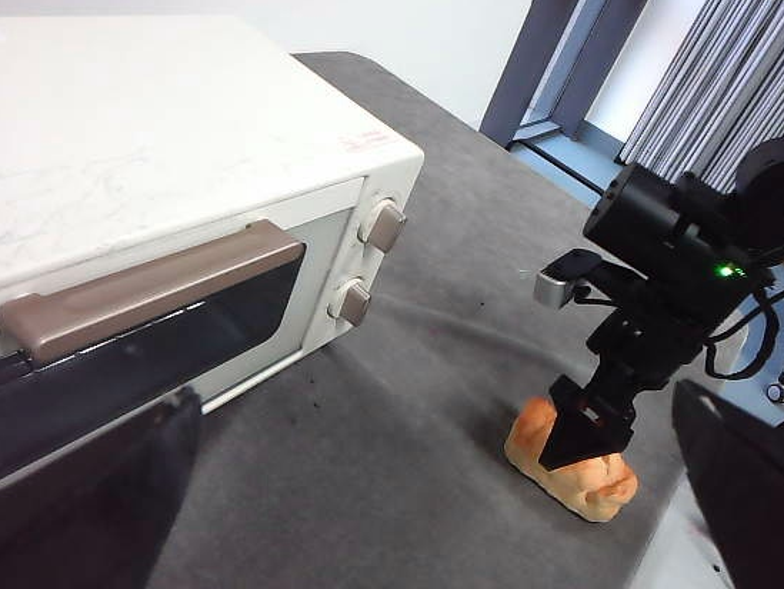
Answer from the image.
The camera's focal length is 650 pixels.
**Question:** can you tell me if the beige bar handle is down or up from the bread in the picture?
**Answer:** Up.

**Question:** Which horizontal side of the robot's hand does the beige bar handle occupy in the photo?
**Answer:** Left.

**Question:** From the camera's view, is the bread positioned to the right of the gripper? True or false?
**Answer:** True.

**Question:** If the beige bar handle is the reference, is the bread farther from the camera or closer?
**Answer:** Farther.

